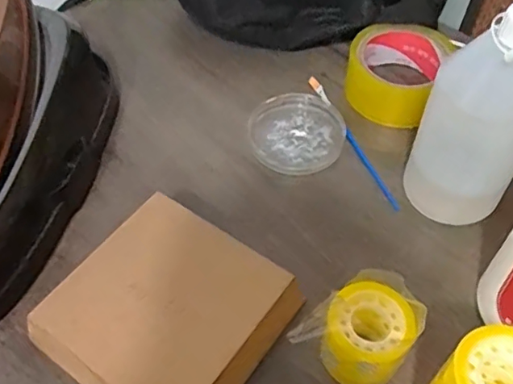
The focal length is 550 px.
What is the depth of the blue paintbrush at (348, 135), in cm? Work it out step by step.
Opposite edges: (310, 77), (398, 209)
Physical size across the line of sight ~ 14.2 cm
Size in pixels = sqrt((398 - 310)**2 + (209 - 77)**2) = 159 px
Distance = focal length * physical size / size in pixels = 550 * 14.2 / 159 = 49.1 cm
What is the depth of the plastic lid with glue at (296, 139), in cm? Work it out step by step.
Opposite edges: (248, 133), (346, 133)
Physical size across the line of sight ~ 8.8 cm
Size in pixels = 346 - 248 = 98 px
Distance = focal length * physical size / size in pixels = 550 * 8.8 / 98 = 49.4 cm
